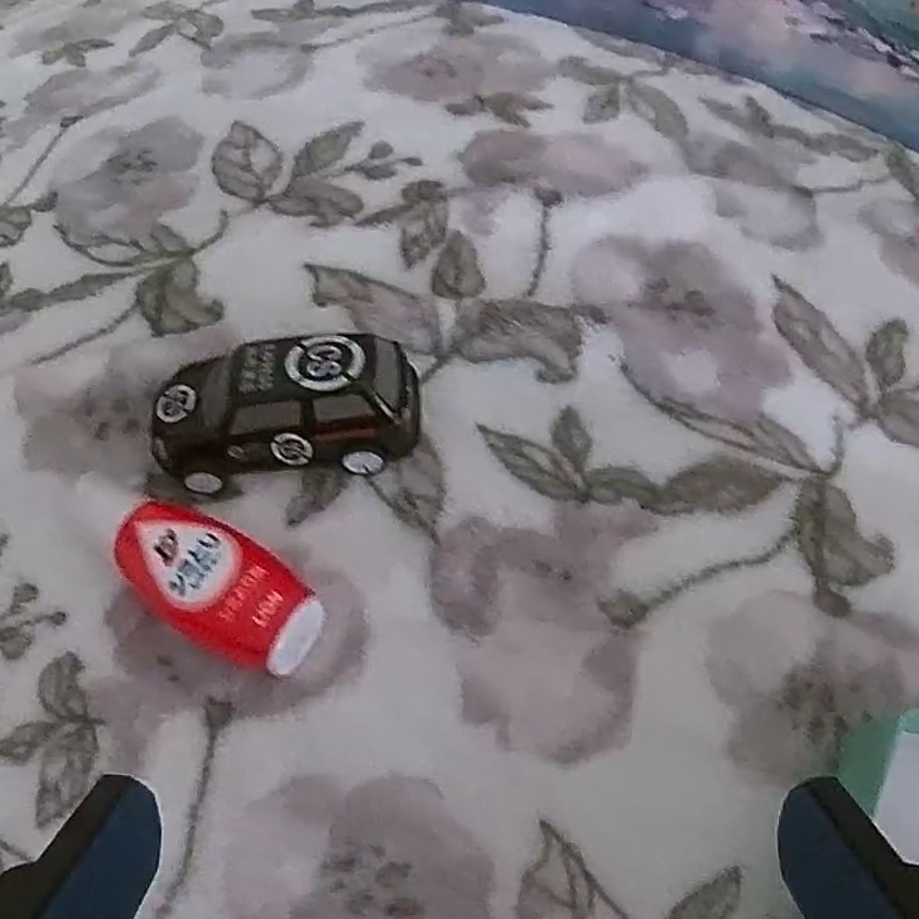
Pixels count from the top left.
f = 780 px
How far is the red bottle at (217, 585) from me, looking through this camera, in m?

Approximately 0.171 m.

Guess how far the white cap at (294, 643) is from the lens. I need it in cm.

Somewhere near 17.5 cm.

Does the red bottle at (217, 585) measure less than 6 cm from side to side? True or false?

true

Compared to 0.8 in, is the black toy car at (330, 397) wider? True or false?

true

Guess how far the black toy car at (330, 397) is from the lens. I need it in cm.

Around 18.3 cm.

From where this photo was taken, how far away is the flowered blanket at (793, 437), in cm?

Estimated at 21.0 cm.

